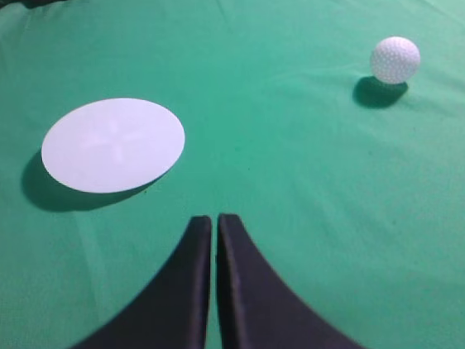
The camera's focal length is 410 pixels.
The ball at (395, 59) sits 294 mm from the gripper's fingertips.
To be in line with the round white plate at (113, 145), the fingertips should slide 85 mm left.
The approach depth from the fingertips to the round white plate at (113, 145) is about 221 mm.
